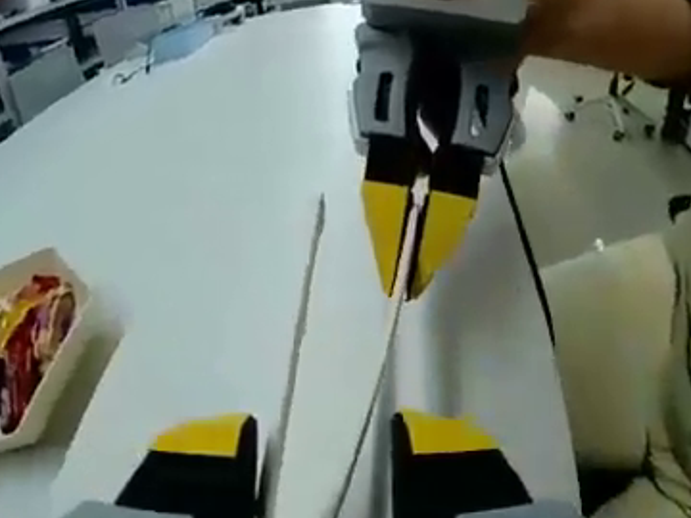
> How long would a straight line from pixel 352,190 to the white table located at 175,160 be (cm)? Round it. Digits only.
24
> How long would a straight line from pixel 348,350 to pixel 263,238 be (cm)? Round it. Digits only.
13
> How long would a straight line from pixel 475,154 to pixel 129,447 be (cm)? Round it. Digits only.
23
